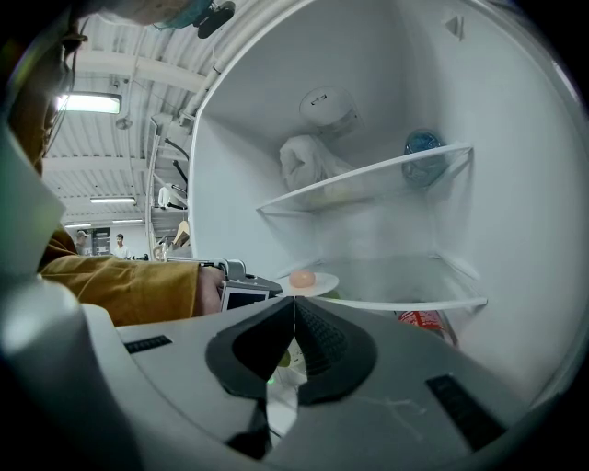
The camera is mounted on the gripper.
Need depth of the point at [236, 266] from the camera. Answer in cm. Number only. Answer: 16.9
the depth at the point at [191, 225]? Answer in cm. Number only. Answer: 21.6
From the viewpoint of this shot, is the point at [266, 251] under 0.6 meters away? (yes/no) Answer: yes
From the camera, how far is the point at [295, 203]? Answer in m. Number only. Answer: 0.447
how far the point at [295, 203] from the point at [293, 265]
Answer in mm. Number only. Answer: 198
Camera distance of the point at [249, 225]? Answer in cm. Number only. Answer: 31.2
